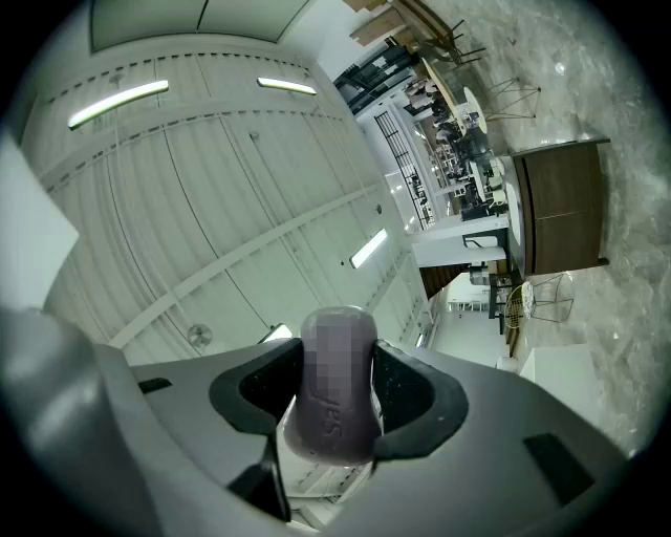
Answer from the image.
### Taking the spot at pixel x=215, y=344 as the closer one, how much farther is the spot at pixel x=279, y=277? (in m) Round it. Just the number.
0.6

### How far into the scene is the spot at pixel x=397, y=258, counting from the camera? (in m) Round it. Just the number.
3.8

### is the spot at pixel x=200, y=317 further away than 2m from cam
no

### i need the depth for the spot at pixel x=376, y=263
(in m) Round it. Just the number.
3.2

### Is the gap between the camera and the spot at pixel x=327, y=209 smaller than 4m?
yes

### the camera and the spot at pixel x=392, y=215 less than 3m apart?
no

